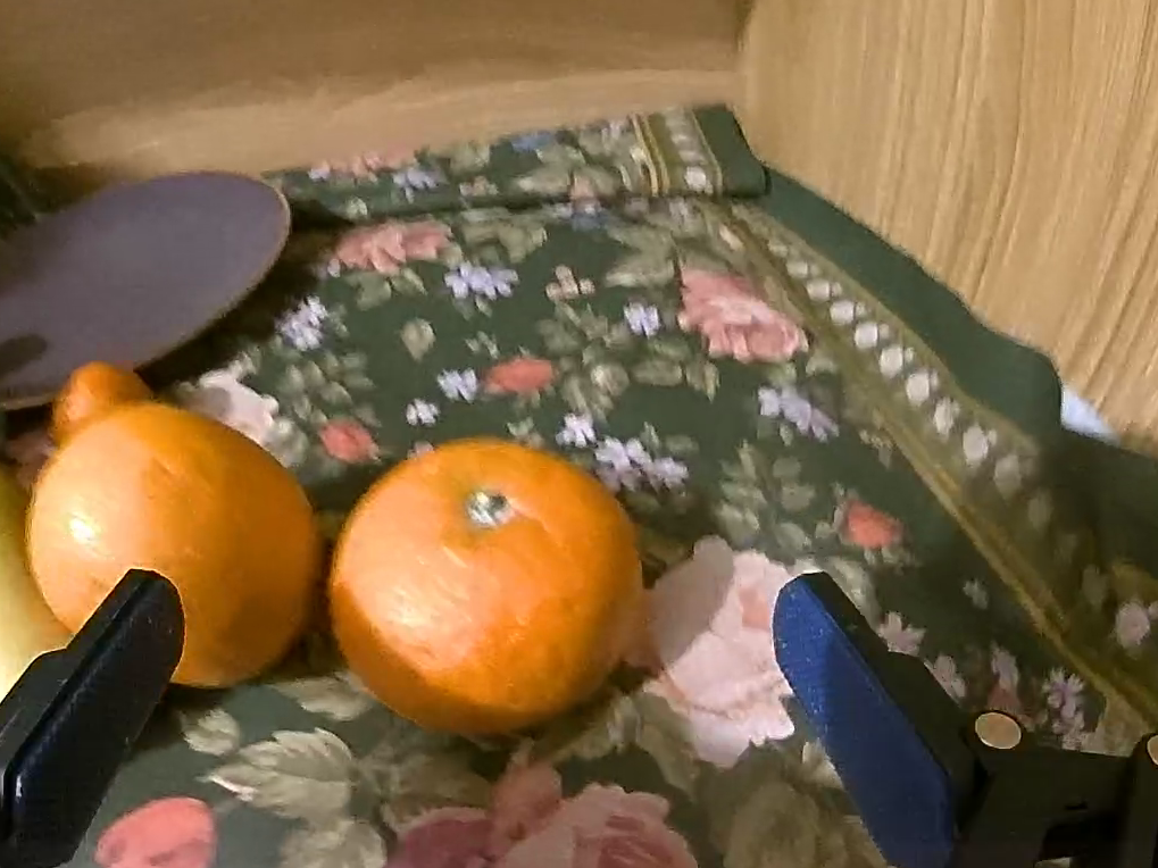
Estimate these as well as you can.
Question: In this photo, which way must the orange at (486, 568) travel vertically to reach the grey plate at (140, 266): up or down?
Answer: up

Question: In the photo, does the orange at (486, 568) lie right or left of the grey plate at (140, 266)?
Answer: right

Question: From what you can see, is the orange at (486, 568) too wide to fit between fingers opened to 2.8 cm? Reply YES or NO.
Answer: YES

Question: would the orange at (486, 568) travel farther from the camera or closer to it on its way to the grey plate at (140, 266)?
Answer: farther

